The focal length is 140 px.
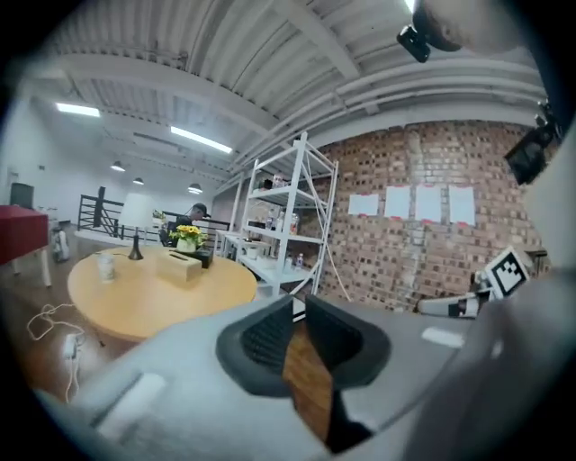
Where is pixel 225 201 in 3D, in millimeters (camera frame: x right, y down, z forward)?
(-2129, -821, 3895)

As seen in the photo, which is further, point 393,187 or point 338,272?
point 338,272

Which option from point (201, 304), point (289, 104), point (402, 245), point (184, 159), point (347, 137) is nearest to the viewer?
point (201, 304)

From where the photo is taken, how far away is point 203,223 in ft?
11.601

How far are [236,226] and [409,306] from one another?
3.299 metres

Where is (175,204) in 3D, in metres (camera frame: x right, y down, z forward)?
(-3.678, -0.707, 3.372)

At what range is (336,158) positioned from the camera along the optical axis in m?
1.474

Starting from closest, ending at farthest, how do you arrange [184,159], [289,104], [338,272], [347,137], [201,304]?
1. [201,304]
2. [338,272]
3. [347,137]
4. [289,104]
5. [184,159]

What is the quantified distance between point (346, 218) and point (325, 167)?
58.6 cm

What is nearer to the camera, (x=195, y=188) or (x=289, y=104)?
(x=289, y=104)

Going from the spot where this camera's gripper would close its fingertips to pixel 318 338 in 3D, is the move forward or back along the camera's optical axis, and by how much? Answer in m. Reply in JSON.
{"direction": "back", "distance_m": 0.024}

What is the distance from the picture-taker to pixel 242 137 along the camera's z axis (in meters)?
2.365

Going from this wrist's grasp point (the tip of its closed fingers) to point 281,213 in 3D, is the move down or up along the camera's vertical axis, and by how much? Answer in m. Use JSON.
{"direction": "up", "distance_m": 0.183}

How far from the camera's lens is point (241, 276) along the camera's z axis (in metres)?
0.708

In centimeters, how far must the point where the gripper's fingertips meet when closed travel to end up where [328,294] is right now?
136.1

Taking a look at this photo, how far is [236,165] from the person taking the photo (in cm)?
306.4

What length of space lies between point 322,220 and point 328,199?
0.242 meters

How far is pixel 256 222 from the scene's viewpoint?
149.5 centimetres

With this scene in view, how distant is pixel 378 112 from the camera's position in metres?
1.105

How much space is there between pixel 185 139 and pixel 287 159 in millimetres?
2694

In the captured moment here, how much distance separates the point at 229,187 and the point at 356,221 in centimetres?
380.4

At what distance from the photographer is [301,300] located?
148.8 centimetres

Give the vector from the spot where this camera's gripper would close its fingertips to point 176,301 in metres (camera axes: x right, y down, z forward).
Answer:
(-0.402, 0.193, 0.228)

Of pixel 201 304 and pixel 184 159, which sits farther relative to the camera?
pixel 184 159

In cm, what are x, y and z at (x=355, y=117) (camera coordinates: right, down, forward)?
(76.5, -137.4, 132.8)

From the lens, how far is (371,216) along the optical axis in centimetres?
110.3

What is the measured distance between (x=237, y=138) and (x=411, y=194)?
3.057 meters
